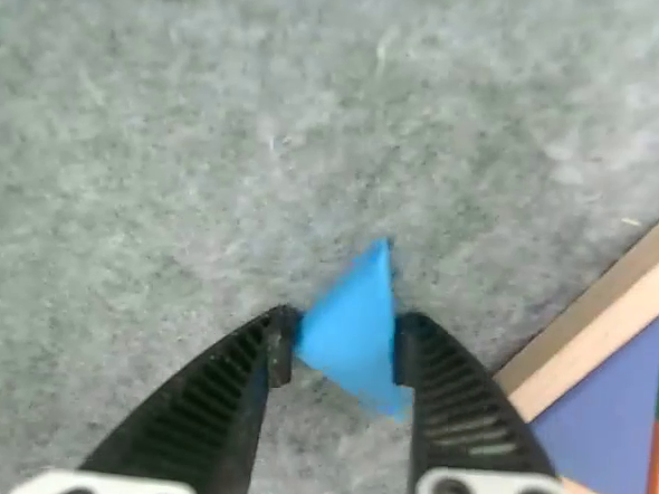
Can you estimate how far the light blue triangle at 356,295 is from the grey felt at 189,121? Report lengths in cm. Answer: 5.3 centimetres
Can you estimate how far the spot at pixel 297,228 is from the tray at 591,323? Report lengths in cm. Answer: 6.9 centimetres
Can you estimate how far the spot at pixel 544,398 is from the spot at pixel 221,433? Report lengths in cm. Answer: 8.1 centimetres
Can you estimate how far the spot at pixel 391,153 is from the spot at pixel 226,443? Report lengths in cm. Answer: 6.4 centimetres
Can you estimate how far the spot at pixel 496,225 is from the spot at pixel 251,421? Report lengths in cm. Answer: 6.7 centimetres
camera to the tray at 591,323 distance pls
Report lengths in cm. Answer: 11.6 centimetres
